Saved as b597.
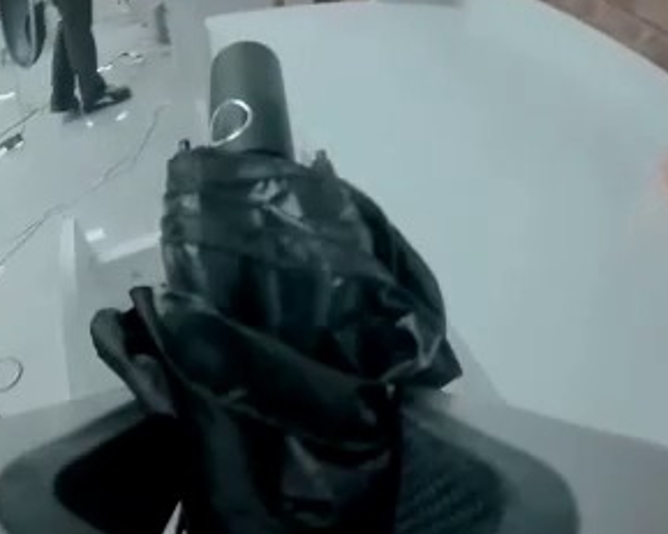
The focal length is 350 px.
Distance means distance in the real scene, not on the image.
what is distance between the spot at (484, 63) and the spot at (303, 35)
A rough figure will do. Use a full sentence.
The 3D distance between the spot at (484, 63) and the spot at (303, 35) comes to 29 cm.

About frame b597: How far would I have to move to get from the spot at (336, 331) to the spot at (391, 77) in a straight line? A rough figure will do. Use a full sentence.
The spot at (336, 331) and the spot at (391, 77) sit about 43 cm from each other.

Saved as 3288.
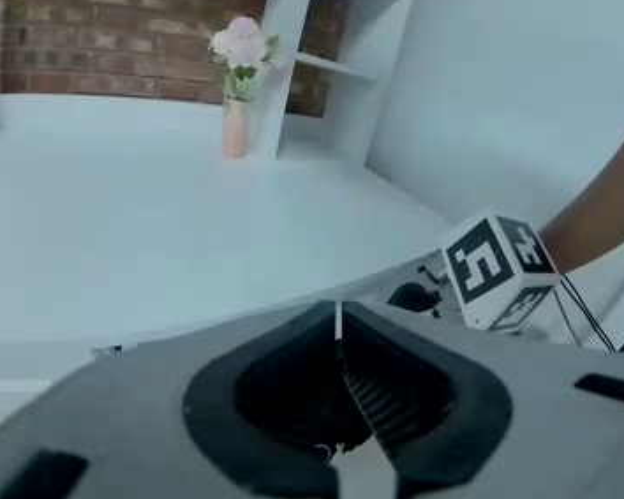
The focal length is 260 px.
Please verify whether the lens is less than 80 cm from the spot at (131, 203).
Yes.

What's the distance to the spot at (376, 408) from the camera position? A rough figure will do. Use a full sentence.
The z-distance from the camera to the spot at (376, 408) is 10 cm.

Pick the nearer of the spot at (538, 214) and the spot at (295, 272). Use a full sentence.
When the spot at (538, 214) and the spot at (295, 272) are compared by distance to the camera, the closer is the spot at (295, 272).

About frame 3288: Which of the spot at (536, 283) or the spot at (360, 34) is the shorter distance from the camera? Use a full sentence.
Of the spot at (536, 283) and the spot at (360, 34), the camera is closer to the spot at (536, 283).

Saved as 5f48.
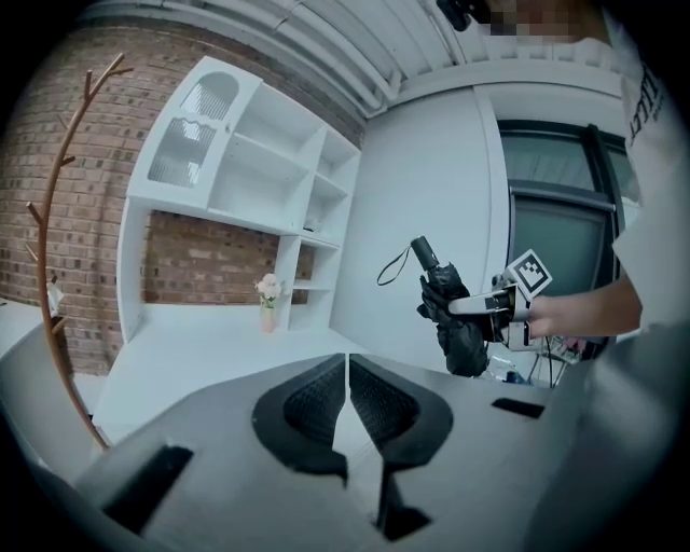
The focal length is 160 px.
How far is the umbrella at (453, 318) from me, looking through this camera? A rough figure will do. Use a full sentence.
The depth of the umbrella at (453, 318) is 27 cm.

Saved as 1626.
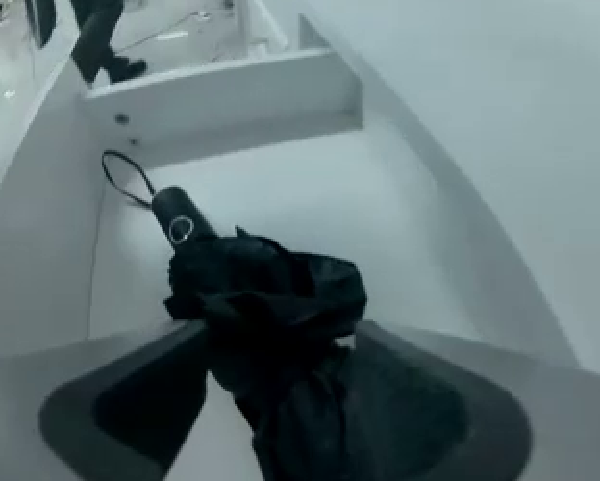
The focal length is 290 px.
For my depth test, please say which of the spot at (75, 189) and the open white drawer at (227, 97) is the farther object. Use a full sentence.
Seen from the camera, of the spot at (75, 189) and the open white drawer at (227, 97) the further one is the open white drawer at (227, 97).

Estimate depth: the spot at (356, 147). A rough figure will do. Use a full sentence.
Measured from the camera, the spot at (356, 147) is 30 cm away.

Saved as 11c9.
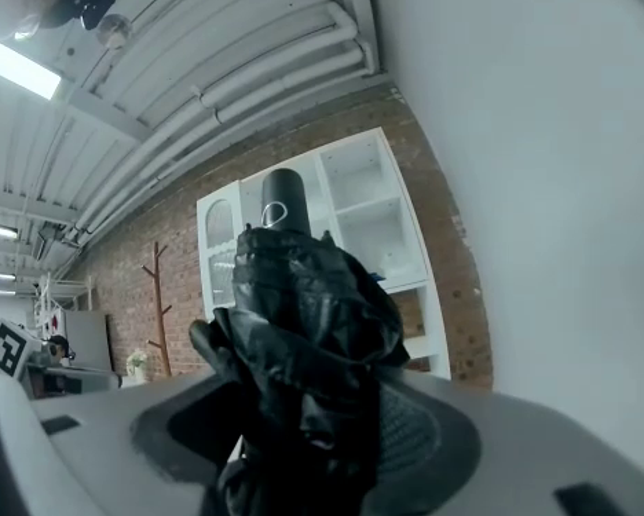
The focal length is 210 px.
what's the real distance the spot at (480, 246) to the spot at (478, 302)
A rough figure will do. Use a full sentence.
The spot at (480, 246) and the spot at (478, 302) are 28 cm apart.

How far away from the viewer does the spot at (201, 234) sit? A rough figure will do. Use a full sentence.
The picture puts the spot at (201, 234) at a depth of 97 cm.

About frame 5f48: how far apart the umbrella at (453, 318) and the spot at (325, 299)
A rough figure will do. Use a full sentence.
Going straight from the umbrella at (453, 318) to the spot at (325, 299) covers 81 cm.

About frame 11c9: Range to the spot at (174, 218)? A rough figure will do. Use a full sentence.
The depth of the spot at (174, 218) is 153 cm.

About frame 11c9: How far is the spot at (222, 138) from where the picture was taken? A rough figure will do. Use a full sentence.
The z-distance from the camera to the spot at (222, 138) is 132 cm.

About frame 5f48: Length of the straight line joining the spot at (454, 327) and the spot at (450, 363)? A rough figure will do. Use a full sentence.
The spot at (450, 363) lies at a distance from the spot at (454, 327) of about 8 cm.

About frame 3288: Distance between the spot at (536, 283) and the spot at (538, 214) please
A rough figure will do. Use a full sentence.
Going straight from the spot at (536, 283) to the spot at (538, 214) covers 65 cm.

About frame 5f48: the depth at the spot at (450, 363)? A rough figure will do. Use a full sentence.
The spot at (450, 363) lies at roughly 26 cm from the camera.

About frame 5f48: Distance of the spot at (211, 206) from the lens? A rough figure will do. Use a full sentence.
The estimated depth of the spot at (211, 206) from the camera is 62 cm.

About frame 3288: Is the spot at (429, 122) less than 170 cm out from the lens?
Yes.

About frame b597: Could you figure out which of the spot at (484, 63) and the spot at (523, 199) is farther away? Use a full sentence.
Ranking the spot at (484, 63) and the spot at (523, 199) by depth, the farther comes out as the spot at (484, 63).

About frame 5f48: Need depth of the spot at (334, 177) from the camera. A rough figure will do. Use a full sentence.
From the lens, the spot at (334, 177) is about 103 cm away.

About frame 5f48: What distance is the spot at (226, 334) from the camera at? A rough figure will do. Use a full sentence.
Along the camera's viewing axis, the spot at (226, 334) is 62 cm out.

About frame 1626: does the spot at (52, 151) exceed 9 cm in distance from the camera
Yes.

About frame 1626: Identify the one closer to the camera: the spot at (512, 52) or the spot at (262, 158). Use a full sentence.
Measured from the camera, the closer of the spot at (512, 52) and the spot at (262, 158) is the spot at (512, 52).

